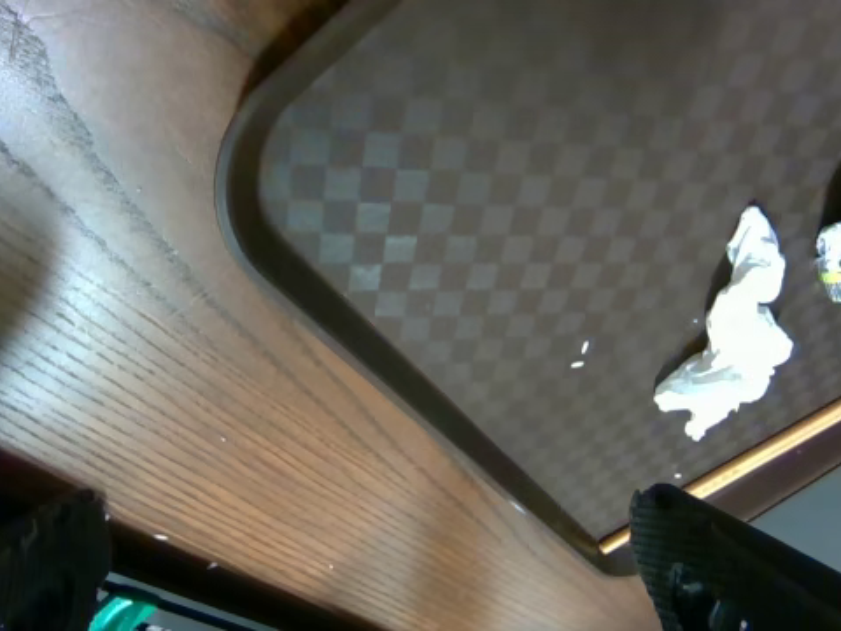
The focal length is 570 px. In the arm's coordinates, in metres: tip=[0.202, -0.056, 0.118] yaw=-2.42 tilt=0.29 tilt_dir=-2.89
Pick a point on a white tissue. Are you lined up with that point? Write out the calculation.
White tissue: pixel (720, 379)
Going straight down, the gripper lands at: (268, 216)
Error right in the image ≈ 0.220 m
Error up in the image ≈ -0.104 m
Image right, in the arm's axes = (cos(yaw), sin(yaw)) = (cos(-2.42), sin(-2.42)) = (-0.751, -0.661)
Image up, in the arm's axes = (-sin(yaw), cos(yaw)) = (0.661, -0.751)
Move = error right · image right + error up · image up = 0.220 · (-0.751, -0.661) + (-0.104) · (0.661, -0.751) = (-0.234, -0.067) m
Goal = tip + move = (0.202, -0.056) + (-0.234, -0.067) = (-0.032, -0.123) m
Distance to move = √((-0.234)² + (-0.067)²) = 0.243 m
Lined up (within 0.02 m)? 0.243 ≥ 0.02, so no
